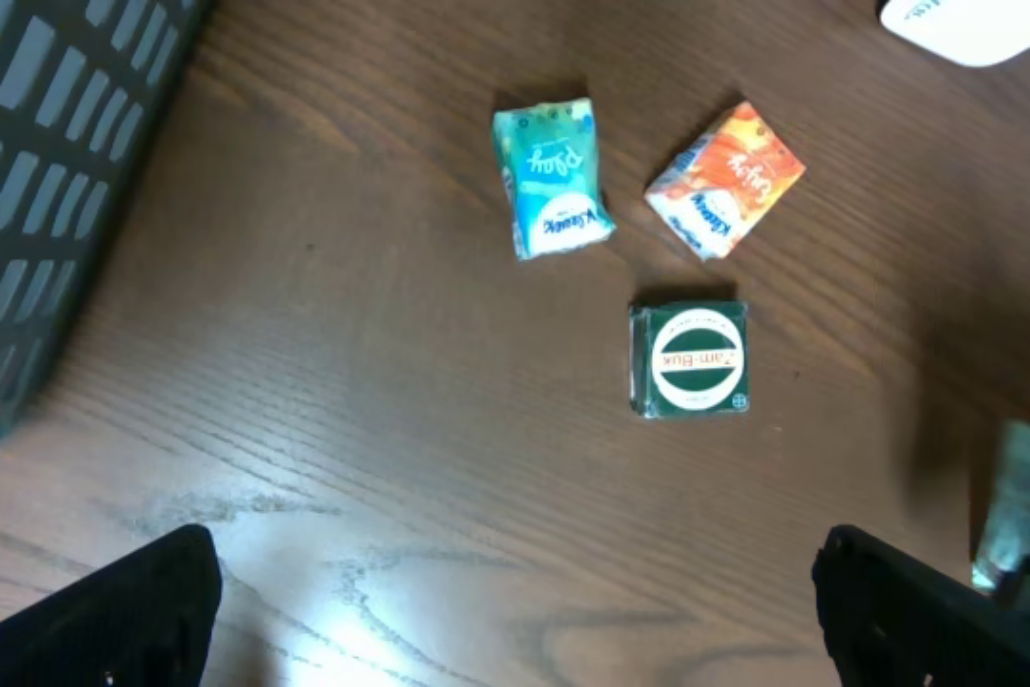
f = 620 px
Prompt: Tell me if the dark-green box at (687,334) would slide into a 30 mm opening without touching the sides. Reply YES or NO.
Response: NO.

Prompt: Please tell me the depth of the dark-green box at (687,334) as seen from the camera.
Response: Around 13 in.

